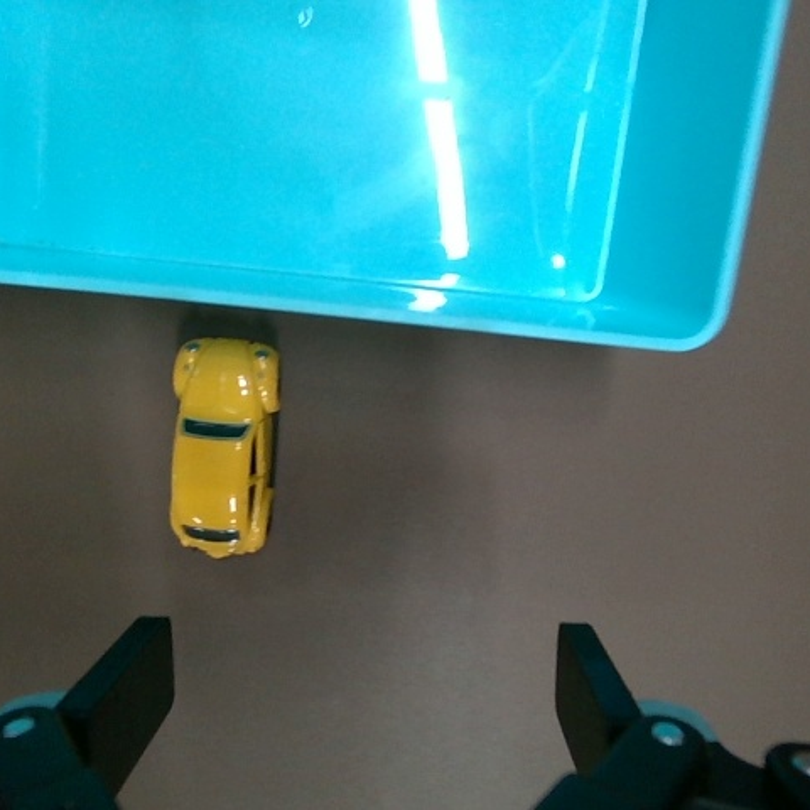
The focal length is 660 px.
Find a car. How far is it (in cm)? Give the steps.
Pixel: (226, 383)
Edges: (223, 556), (226, 338)
Size in pixels = sqrt((226 - 223)**2 + (556 - 338)**2) = 218 px
Physical size ~ 10.3 cm
Distance from the camera = focal length * physical size / size in pixels = 660 * 10.3 / 218 = 31.2 cm
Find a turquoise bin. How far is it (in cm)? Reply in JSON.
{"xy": [508, 167], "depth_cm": 29.8}
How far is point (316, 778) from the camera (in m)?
0.361
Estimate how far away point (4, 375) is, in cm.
31.2
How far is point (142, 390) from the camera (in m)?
0.316
